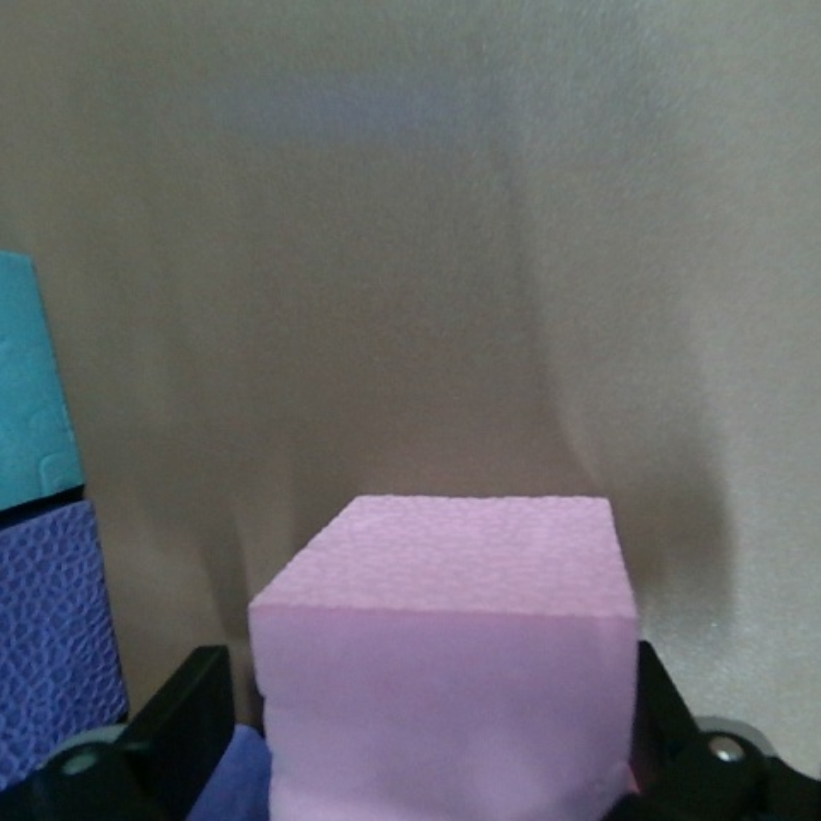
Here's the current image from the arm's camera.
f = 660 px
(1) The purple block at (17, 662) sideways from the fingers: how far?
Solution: Left by 8.9cm
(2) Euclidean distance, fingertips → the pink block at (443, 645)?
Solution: Approximately 6.6cm
